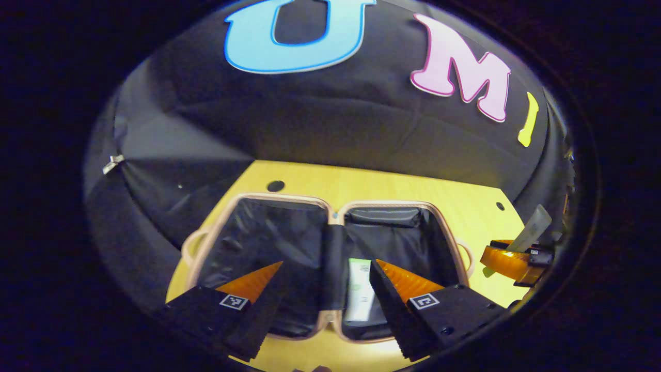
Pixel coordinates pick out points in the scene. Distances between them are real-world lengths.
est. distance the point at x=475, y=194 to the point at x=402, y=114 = 20.0 inches.
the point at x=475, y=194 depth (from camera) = 19.7 inches.
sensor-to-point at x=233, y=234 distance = 10.3 inches.
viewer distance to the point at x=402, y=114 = 13.0 inches.
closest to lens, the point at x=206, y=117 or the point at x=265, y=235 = The point at x=265, y=235.
